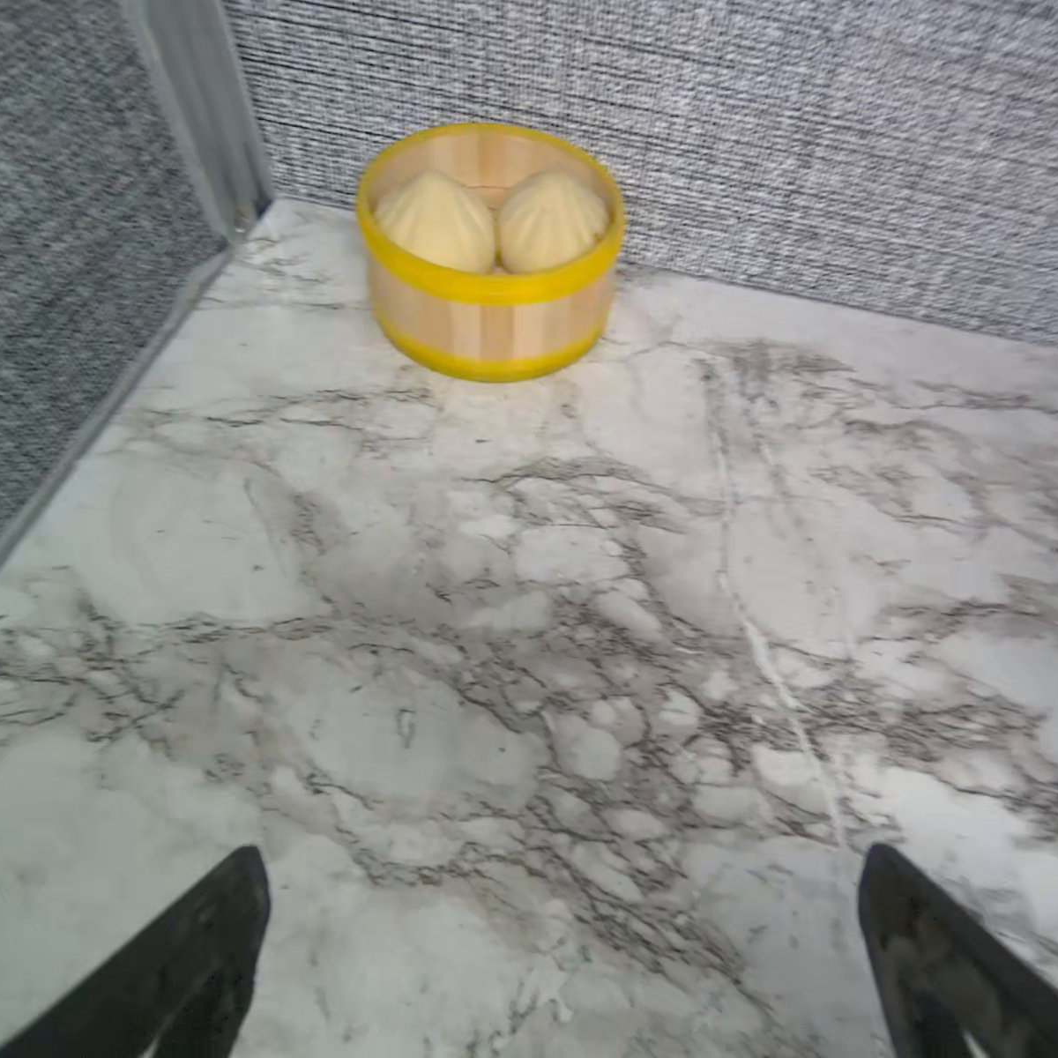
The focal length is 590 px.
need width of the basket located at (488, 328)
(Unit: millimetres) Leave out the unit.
137
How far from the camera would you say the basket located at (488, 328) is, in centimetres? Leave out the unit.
32.9
